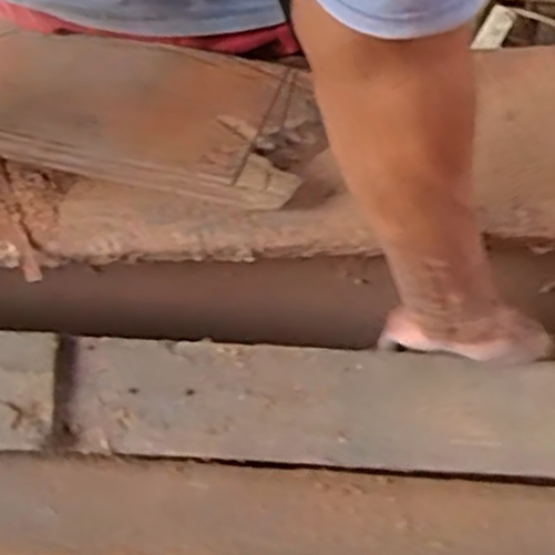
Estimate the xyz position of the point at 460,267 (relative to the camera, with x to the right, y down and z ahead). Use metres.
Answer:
(0.119, -0.007, 0.531)

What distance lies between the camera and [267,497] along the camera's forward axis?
63.1cm

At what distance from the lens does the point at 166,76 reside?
60.8cm

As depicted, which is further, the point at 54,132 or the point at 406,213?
the point at 54,132

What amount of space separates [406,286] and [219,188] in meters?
0.145

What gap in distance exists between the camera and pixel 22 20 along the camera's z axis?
62.9 centimetres

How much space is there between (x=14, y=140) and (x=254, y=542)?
0.338 meters

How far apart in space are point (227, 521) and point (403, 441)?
0.465 ft

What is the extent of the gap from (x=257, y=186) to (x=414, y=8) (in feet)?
0.796

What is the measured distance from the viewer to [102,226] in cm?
57.7

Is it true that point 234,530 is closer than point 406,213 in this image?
No

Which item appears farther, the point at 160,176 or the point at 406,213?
the point at 160,176

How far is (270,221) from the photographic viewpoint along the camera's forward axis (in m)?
0.566

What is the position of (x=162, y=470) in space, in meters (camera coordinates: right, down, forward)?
(-0.090, 0.149, 0.643)

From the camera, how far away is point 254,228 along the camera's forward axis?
57.1 cm

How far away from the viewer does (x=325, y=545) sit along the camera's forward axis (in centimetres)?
59.7

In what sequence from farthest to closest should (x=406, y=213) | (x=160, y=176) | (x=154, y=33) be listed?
(x=154, y=33), (x=160, y=176), (x=406, y=213)

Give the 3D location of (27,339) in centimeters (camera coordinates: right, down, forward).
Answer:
(-19.1, 4.7, 61.8)

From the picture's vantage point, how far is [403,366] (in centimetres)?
62.0

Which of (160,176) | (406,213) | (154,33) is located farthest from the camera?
(154,33)

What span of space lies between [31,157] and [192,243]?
0.134 m

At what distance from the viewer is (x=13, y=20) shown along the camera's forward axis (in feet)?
2.087

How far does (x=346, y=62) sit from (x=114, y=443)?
14.04 inches
